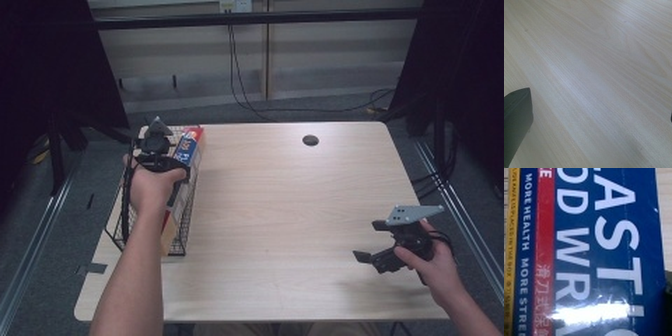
Operator: From this vantage point, how far off is the plastic wrap box at pixel (591,247)? Answer in a sentence.
Robot: Its depth is about 8.9 cm.
Operator: Tell me the distance between the camera and the point at (602,312). Tell me briefly.
Robot: Depth: 8.3 cm.
Operator: Looking at this photo, what's the depth of the point at (527,174)? Answer in a sentence.
Robot: The camera is 9.3 cm from the point at (527,174).
Operator: Distance of the point at (535,181) from the lens? Answer in a sentence.
Robot: The depth is 9.1 cm.
Operator: Would you say the point at (606,300) sits under 20 cm away from the camera? (Y/N)
Robot: Y
Operator: What's the camera's distance to the point at (625,317)? Tell me briefly.
Robot: Roughly 8.4 cm from the viewpoint.
Operator: the depth at the point at (627,284)? Answer in a sentence.
Robot: Its depth is about 8.8 cm.
